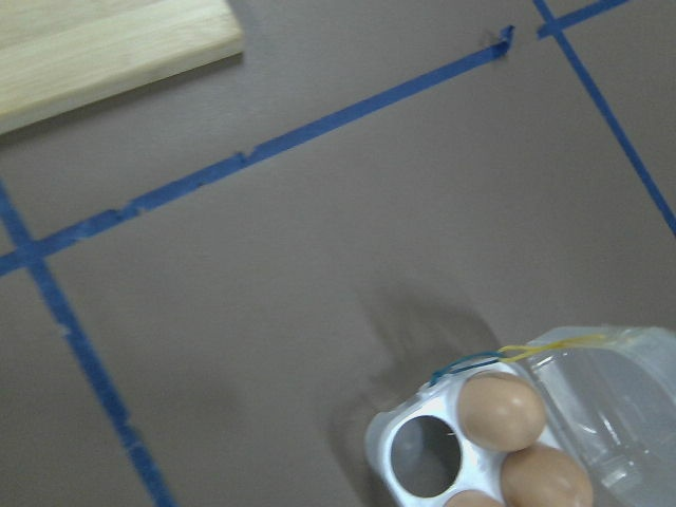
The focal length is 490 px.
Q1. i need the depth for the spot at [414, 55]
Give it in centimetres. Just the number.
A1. 34.1

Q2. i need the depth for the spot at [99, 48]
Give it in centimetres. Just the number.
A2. 27.9

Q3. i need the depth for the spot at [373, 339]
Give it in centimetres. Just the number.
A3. 29.8

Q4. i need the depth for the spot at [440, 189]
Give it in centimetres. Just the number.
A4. 32.7

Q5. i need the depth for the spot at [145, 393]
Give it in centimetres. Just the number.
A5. 26.4

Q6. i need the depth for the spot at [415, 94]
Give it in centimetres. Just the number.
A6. 33.6

